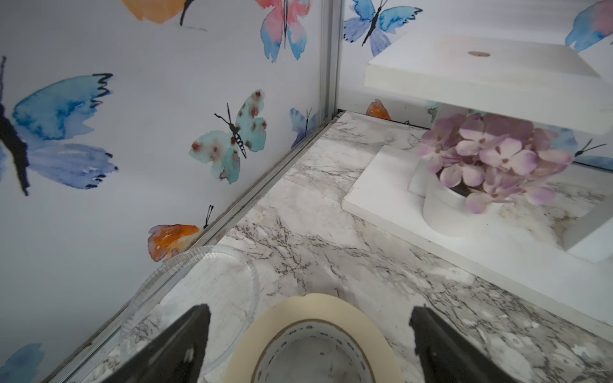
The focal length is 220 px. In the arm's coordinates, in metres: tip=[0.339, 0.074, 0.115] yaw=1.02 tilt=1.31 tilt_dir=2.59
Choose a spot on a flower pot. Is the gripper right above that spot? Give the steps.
Flower pot: at (448, 217)
Going straight down, the gripper lands at: (309, 375)
Gap right in the picture ≈ 0.139 m
Gap up in the picture ≈ 0.109 m
Picture right, in the arm's axes = (cos(yaw), sin(yaw)) = (cos(1.02), sin(1.02)) = (0.523, 0.852)
Picture up, in the arm's axes = (-sin(yaw), cos(yaw)) = (-0.852, 0.523)
Move = gap right × picture right + gap up × picture up = 0.139 × (0.523, 0.852) + 0.109 × (-0.852, 0.523) = (-0.020, 0.175) m
New position = tip + move = (0.339, 0.074) + (-0.020, 0.175) = (0.319, 0.249) m
Length of the move = √((-0.020)² + 0.175²) = 0.176 m
Lined up (within 0.02 m)? 0.176 ≥ 0.02, so no
